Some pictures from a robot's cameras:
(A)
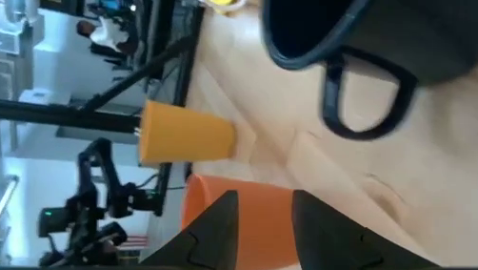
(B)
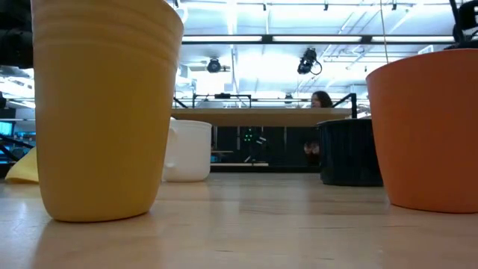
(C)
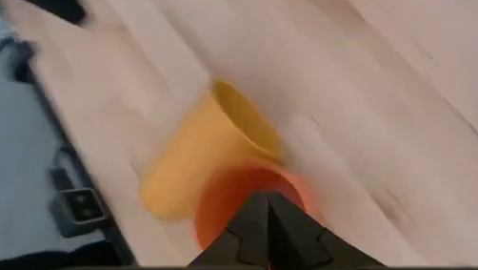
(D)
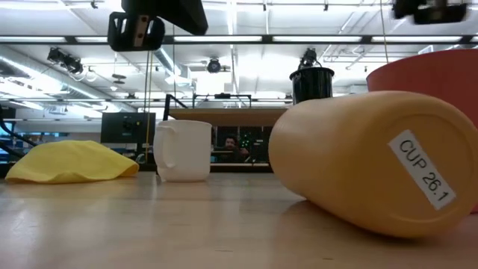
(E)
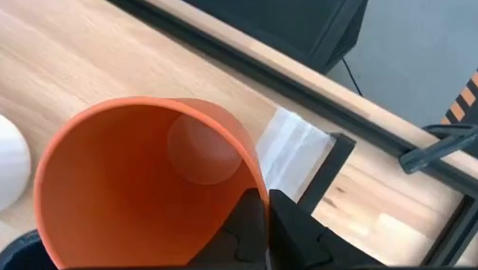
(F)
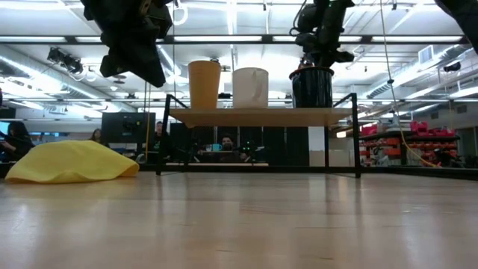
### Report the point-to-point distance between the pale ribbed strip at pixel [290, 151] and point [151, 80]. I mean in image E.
4.7 inches

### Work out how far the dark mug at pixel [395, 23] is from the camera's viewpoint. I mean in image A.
4.7 inches

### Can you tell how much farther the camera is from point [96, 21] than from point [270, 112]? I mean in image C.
4.0 inches

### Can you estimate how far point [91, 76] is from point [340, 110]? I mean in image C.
12.1 inches

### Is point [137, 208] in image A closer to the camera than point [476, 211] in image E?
no

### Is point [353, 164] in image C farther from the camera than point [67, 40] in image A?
no

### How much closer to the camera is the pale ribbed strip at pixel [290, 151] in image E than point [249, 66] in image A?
8.0 inches

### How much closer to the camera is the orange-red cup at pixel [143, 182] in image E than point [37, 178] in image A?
171.1 inches

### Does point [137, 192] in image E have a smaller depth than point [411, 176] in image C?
yes

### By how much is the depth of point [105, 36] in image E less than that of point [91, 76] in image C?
5.9 inches

